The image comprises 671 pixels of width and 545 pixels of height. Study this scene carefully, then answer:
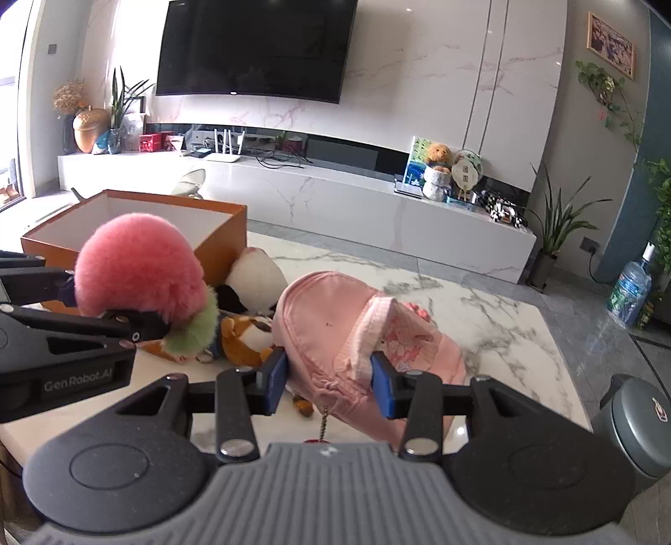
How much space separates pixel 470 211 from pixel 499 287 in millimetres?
433

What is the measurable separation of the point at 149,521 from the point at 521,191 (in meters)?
1.98

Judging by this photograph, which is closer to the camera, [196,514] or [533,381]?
[196,514]

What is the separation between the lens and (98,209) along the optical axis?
435 mm

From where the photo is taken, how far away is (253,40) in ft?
4.22

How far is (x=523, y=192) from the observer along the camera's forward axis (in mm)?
1544

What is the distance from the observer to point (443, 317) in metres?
0.48

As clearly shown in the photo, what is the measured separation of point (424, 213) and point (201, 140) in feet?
4.62

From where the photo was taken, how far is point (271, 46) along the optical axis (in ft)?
4.25

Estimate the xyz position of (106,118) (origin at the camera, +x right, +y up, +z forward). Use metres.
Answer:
(-1.647, 1.211, 1.634)

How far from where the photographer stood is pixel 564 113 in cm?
125.2

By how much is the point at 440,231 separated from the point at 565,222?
81.7 centimetres

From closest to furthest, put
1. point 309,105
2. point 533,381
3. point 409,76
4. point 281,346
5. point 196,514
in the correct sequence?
point 196,514
point 281,346
point 533,381
point 409,76
point 309,105

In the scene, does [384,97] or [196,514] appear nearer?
[196,514]

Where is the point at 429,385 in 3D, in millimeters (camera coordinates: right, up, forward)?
(30, -31, 88)

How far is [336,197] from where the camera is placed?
1.53m

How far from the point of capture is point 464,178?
58.67 inches

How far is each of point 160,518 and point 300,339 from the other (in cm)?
10.7

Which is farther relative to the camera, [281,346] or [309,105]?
[309,105]

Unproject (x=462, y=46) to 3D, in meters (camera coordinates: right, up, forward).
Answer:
(0.702, 1.256, 1.208)

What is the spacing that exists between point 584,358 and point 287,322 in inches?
60.91

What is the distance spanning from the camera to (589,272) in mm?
1672

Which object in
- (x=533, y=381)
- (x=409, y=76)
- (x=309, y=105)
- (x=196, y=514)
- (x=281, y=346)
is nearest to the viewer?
(x=196, y=514)
